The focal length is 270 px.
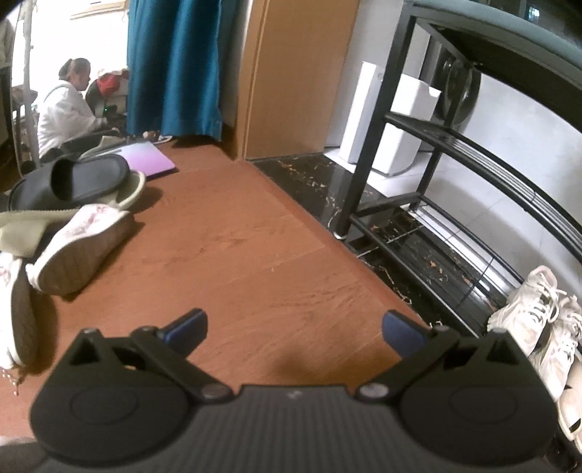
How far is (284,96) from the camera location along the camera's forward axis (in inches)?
25.90

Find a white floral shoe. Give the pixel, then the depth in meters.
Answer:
(83, 243), 0.318 meters

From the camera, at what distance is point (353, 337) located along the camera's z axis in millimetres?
367

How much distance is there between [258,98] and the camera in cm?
62.2

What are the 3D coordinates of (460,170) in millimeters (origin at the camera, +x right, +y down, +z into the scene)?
(907, -409, 1208)

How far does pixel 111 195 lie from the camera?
426 mm

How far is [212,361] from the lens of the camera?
30.4 centimetres

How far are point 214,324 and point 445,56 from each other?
4.574 feet

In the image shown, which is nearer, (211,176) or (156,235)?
(156,235)

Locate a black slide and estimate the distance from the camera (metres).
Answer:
[73, 182], 0.379 metres

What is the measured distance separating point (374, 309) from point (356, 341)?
0.074m

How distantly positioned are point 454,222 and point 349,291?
1.285 ft

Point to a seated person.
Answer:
(66, 109)

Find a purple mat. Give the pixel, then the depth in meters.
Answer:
[149, 163], 0.616 meters

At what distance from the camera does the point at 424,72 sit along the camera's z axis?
933 mm

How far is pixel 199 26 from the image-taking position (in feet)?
1.657

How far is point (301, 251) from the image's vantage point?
487 mm

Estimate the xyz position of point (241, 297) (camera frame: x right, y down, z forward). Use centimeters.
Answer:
(-7.6, 7.6, 38.7)

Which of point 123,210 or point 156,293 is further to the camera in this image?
point 123,210

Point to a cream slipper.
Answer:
(22, 229)

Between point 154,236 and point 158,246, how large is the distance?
31 mm

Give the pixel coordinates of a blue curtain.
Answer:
(174,65)

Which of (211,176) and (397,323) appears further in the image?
(211,176)
